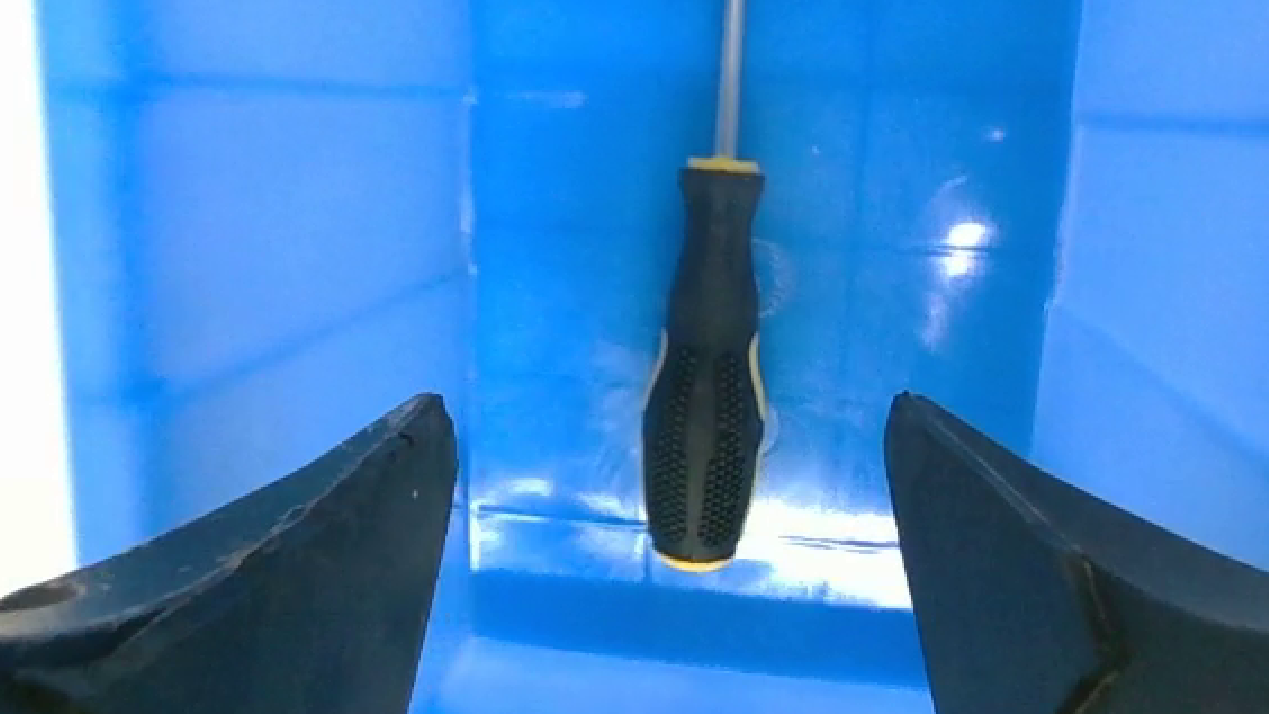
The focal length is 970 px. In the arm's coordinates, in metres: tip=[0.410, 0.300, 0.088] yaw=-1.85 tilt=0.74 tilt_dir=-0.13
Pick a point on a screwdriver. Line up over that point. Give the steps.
Screwdriver: at (716, 334)
Spot straight below the gripper: (707, 346)
Offset right in the image ≈ 0.001 m
Offset up in the image ≈ 0.002 m
Image right, in the arm's axes = (cos(yaw), sin(yaw)) = (cos(-1.85), sin(-1.85)) = (-0.276, -0.961)
Image up, in the arm's axes = (-sin(yaw), cos(yaw)) = (0.961, -0.276)
Move = offset right · image right + offset up · image up = 0.001 · (-0.276, -0.961) + 0.002 · (0.961, -0.276) = (0.002, -0.002) m
Goal = tip + move = (0.410, 0.300) + (0.002, -0.002) = (0.412, 0.298) m
Distance to move = √(0.002² + (-0.002)²) = 0.003 m
Lined up before moving (within 0.02 m)? 0.003 < 0.02, so yes
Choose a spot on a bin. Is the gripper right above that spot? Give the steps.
Bin: at (266, 197)
Spot straight below the gripper: (707, 346)
Offset right in the image ≈ -0.055 m
Offset up in the image ≈ 0.034 m
Image right, in the arm's axes = (cos(yaw), sin(yaw)) = (cos(-1.85), sin(-1.85)) = (-0.276, -0.961)
Image up, in the arm's axes = (-sin(yaw), cos(yaw)) = (0.961, -0.276)
Move = offset right · image right + offset up · image up = -0.055 · (-0.276, -0.961) + 0.034 · (0.961, -0.276) = (0.048, 0.043) m
Goal = tip + move = (0.410, 0.300) + (0.048, 0.043) = (0.458, 0.343) m
Distance to move = √(0.048² + 0.043²) = 0.064 m
Lined up (within 0.02 m)? 0.064 ≥ 0.02, so no
